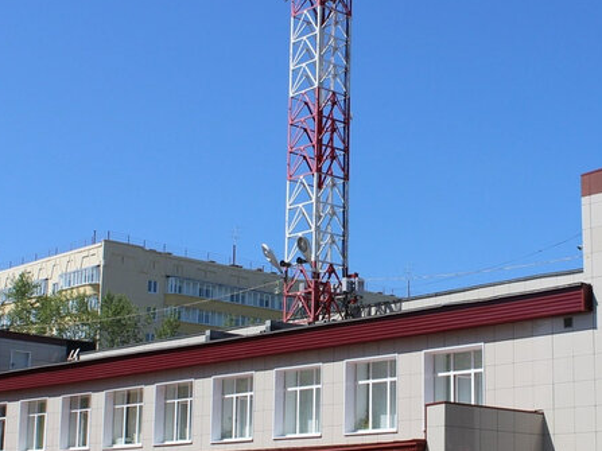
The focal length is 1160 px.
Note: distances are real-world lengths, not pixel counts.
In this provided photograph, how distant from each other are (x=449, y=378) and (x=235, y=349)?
21.7 ft

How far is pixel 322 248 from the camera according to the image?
141 feet

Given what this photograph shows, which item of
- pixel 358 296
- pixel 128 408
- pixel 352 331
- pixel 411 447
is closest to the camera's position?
pixel 411 447

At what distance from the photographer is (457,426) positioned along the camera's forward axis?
931 inches

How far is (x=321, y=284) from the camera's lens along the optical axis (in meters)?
42.3

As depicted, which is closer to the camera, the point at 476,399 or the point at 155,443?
the point at 476,399

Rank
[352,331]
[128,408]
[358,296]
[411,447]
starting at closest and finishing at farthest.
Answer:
[411,447]
[352,331]
[128,408]
[358,296]

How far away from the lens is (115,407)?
35.0 m

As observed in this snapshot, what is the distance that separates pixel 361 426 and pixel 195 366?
6.20 meters

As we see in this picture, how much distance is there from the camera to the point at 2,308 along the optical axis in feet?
239

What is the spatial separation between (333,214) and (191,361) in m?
12.6

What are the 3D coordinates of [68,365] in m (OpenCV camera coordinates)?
(-7.25, 4.37, 36.52)

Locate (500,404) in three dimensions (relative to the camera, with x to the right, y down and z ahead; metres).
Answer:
(4.46, 4.00, 25.73)

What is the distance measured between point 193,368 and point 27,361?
51.7 feet

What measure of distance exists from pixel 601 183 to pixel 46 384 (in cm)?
2005

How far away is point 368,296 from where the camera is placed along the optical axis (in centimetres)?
5053

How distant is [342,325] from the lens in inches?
1122

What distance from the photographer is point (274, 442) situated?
29.6 metres

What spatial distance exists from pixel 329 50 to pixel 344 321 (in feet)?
58.8

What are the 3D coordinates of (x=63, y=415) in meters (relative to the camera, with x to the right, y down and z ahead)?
(-7.42, 5.96, 36.72)

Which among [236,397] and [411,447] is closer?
[411,447]

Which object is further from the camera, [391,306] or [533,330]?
[391,306]

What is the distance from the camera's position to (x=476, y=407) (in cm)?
2399
